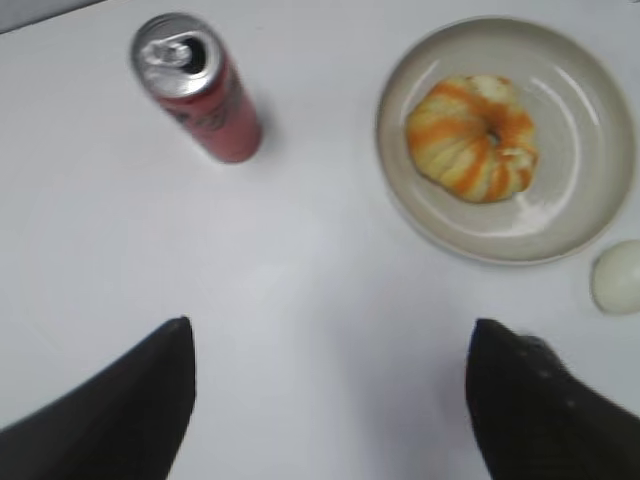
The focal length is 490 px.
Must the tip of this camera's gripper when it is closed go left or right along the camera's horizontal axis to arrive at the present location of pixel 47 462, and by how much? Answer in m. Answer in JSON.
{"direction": "left", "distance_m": 0.038}

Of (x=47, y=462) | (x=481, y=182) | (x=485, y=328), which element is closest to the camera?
(x=47, y=462)

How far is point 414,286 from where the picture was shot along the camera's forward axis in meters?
0.395

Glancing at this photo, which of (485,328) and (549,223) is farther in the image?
(549,223)

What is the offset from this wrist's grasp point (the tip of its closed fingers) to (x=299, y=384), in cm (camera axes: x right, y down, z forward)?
(-2.1, 9.1, 26.4)

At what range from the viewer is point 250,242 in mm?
408

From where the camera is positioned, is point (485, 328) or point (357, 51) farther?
point (357, 51)

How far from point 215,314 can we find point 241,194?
4.01 inches

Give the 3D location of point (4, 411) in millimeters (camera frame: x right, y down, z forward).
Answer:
(-252, 147, 391)

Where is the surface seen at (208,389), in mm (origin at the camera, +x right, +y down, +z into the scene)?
(-90, 128, 387)

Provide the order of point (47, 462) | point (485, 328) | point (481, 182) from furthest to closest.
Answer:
point (481, 182) → point (485, 328) → point (47, 462)

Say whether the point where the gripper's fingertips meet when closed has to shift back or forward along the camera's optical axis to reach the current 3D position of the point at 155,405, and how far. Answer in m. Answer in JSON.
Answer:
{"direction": "back", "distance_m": 0.024}

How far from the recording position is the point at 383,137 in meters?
0.401

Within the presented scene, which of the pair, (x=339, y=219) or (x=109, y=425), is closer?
(x=109, y=425)

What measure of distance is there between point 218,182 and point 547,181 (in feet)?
0.893

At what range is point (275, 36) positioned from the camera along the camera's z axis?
44.0 centimetres

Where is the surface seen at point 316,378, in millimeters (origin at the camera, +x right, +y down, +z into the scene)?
(-5, 119, 384)

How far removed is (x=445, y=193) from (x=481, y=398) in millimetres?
299

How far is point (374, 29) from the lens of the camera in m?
0.438

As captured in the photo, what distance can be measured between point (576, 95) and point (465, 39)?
0.333ft

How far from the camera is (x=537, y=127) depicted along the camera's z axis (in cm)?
41.3

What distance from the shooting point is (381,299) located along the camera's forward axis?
39.4 cm

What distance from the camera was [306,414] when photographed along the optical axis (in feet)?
1.244

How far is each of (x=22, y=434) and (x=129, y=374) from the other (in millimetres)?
21

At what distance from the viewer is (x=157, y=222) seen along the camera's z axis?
0.415 m

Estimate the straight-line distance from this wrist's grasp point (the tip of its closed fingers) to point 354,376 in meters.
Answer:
0.278

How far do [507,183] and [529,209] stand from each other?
4.9 cm
